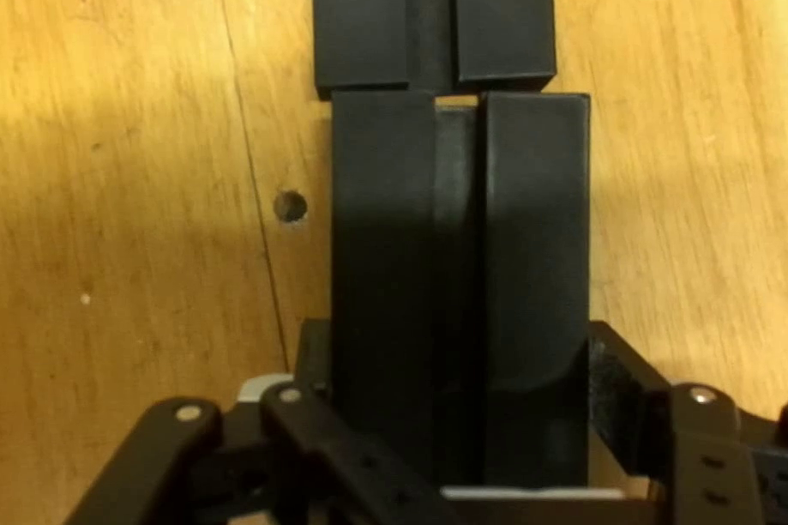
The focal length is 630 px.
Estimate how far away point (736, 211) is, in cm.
17.4
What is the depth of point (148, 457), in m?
0.101
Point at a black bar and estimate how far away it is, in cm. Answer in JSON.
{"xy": [536, 123], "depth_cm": 15.3}
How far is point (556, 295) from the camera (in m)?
0.153
